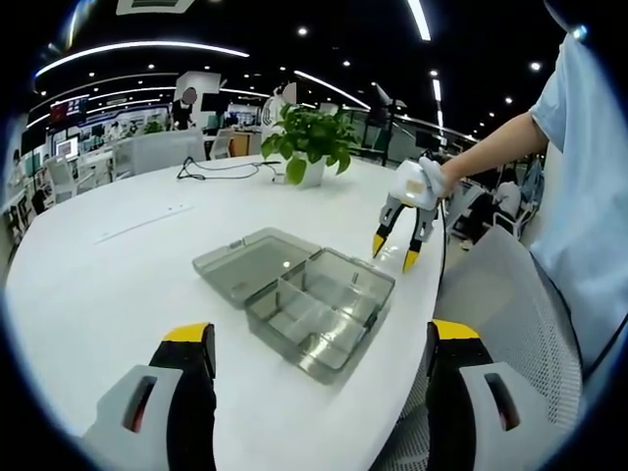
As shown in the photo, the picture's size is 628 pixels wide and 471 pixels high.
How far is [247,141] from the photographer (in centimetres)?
392.0

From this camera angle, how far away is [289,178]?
2.210 feet

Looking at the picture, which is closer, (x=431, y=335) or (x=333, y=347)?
(x=431, y=335)

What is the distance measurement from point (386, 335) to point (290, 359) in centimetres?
12.3

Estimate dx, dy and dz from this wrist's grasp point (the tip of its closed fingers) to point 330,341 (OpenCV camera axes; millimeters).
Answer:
(9, 65, 100)

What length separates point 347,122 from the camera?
669 millimetres

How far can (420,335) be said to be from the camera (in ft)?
0.767

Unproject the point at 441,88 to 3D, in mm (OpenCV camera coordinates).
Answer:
(2659, -3182, 3082)

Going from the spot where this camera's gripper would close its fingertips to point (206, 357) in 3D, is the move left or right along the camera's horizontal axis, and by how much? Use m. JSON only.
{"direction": "left", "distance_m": 0.053}

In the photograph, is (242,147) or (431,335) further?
(242,147)

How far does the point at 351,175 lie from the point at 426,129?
490.6 cm

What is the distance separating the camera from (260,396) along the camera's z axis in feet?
0.470

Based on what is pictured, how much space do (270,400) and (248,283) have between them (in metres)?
0.144

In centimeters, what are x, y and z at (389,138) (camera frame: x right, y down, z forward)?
(72.7, -99.6, 190.3)

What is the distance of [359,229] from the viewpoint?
498 millimetres

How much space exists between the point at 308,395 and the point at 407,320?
0.174 meters

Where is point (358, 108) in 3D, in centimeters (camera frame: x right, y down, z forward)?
(102.5, -327.3, 458.9)

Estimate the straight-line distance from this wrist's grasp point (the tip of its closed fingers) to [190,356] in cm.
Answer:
7.8

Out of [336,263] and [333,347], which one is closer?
[333,347]

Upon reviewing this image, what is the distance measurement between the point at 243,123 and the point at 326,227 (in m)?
5.546

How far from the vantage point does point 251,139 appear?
154.61 inches

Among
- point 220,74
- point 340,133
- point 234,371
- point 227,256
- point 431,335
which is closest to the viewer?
point 431,335

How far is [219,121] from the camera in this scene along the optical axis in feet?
9.861

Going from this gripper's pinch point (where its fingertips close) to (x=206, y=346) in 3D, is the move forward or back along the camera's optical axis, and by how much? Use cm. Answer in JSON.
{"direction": "back", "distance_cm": 4.1}

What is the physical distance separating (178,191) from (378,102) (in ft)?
6.930

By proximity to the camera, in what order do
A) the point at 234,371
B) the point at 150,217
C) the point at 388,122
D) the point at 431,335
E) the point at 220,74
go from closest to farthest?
the point at 431,335 → the point at 234,371 → the point at 150,217 → the point at 388,122 → the point at 220,74

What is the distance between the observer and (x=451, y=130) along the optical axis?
13.615 ft
